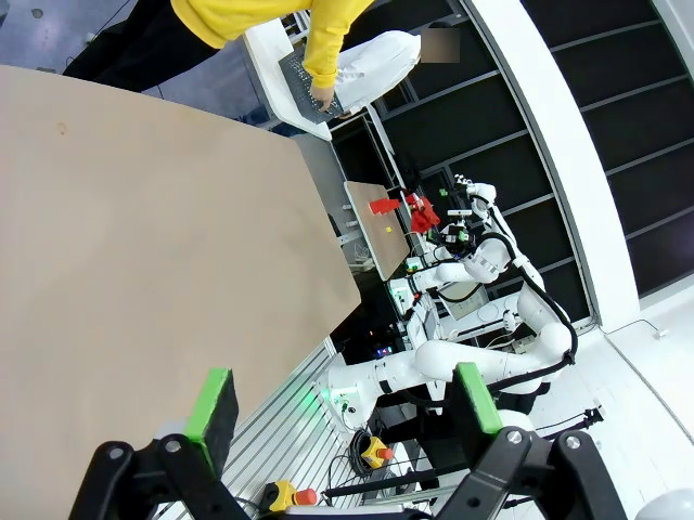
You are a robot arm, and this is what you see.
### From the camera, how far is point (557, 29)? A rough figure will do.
Roughly 304 cm from the viewpoint.

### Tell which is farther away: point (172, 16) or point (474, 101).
Point (474, 101) is further away.

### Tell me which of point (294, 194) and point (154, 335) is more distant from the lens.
That would be point (294, 194).

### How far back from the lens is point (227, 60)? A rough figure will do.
Its depth is about 270 cm.

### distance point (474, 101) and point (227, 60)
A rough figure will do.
It's about 238 cm.

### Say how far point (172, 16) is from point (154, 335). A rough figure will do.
84 cm

